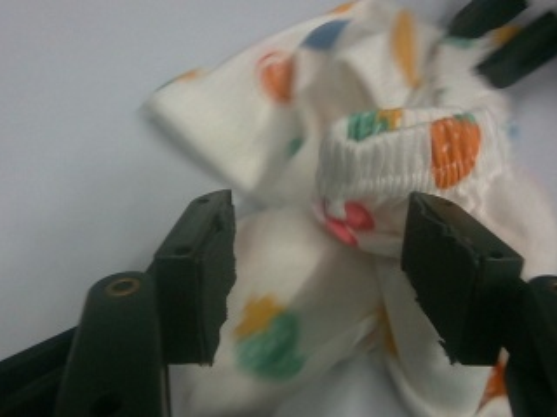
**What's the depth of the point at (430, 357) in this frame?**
0.098 m.

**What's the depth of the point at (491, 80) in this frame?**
0.190 m.

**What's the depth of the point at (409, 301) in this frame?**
0.103 m.

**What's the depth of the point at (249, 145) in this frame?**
0.162 m.

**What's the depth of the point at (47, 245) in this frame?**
0.130 m.

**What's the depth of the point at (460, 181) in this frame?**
0.107 m.

